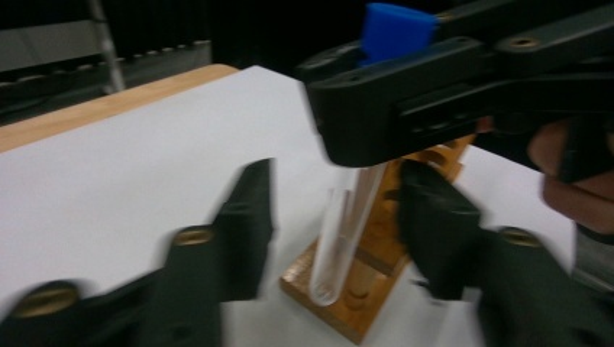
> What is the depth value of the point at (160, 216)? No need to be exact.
Depth: 0.27 m.
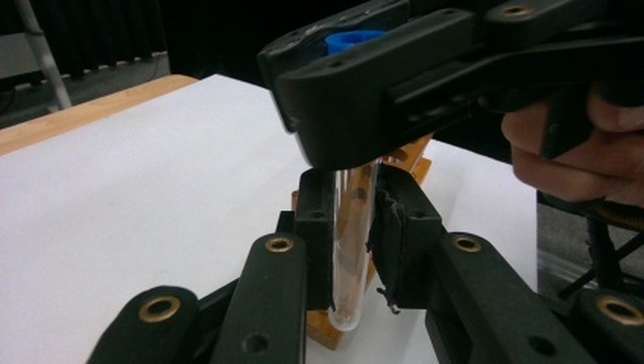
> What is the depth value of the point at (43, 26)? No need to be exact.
Depth: 1.71 m.
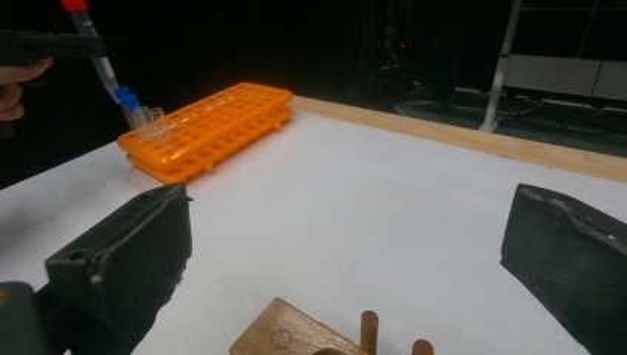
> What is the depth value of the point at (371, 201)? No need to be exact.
Depth: 0.35 m.
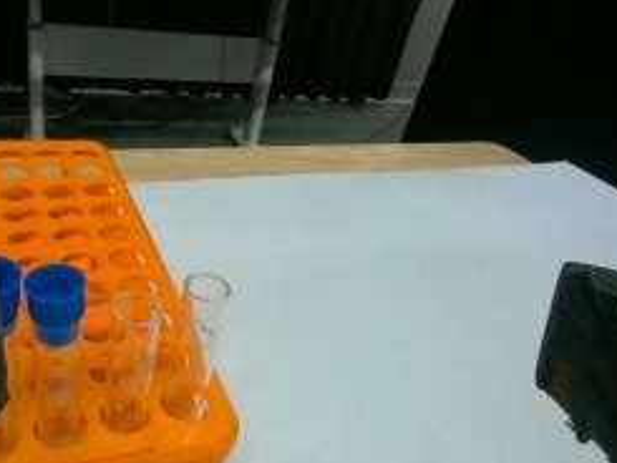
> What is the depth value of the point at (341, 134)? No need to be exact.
Depth: 2.37 m.
